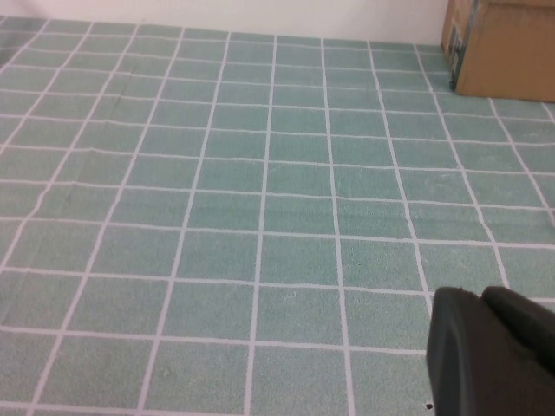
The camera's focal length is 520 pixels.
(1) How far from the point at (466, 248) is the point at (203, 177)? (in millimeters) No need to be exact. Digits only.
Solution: 190
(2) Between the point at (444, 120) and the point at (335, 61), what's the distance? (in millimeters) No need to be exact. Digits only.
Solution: 141
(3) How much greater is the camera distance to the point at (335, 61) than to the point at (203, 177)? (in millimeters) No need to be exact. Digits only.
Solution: 151
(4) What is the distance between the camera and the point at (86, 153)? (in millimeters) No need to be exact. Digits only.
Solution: 409
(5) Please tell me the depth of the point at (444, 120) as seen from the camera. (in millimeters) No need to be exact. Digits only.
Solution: 459
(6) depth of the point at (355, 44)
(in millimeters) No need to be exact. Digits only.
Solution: 573
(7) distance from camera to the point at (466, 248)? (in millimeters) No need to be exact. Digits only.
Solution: 340
